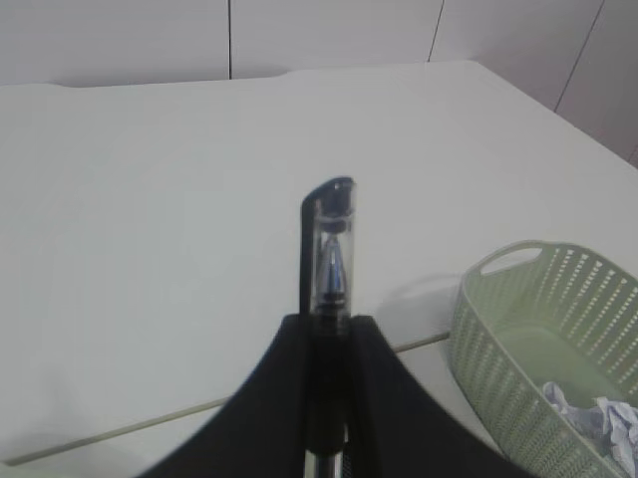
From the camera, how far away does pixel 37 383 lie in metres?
0.370

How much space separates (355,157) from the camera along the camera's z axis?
0.671 metres

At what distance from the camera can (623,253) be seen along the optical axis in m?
0.566

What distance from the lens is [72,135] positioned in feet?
2.090

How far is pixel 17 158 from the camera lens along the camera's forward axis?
58.7 centimetres

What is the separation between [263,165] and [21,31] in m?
0.393

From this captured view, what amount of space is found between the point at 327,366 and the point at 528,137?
753 millimetres

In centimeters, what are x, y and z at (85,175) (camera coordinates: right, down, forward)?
(-27.2, -5.5, 57.5)

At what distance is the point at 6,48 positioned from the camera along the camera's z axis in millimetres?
689

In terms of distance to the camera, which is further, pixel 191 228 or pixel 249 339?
pixel 191 228

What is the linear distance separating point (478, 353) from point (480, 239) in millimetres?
232

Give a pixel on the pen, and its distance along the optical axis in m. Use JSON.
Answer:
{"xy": [327, 262], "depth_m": 0.108}

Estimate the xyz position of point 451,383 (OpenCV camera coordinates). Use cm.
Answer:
(10.7, 13.1, 40.1)

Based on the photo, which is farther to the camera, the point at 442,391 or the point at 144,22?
the point at 144,22

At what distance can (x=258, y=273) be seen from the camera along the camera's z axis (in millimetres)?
483

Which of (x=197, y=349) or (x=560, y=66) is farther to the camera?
(x=560, y=66)

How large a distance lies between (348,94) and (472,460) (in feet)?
2.638

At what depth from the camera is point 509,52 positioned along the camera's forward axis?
3.310ft
